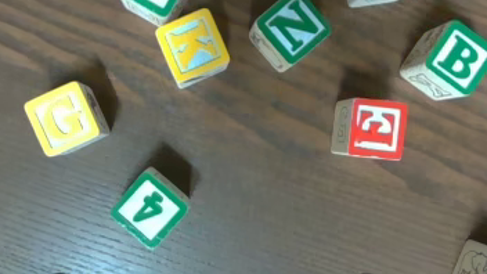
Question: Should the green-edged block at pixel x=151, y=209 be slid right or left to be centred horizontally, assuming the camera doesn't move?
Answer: right

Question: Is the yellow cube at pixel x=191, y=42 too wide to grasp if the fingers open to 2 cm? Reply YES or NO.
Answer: YES

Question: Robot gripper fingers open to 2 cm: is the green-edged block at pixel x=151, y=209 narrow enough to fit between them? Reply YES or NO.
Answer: NO

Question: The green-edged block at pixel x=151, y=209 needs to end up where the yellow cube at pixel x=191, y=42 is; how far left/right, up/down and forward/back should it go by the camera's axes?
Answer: right by 2.0 cm, up by 8.5 cm, back by 0.1 cm

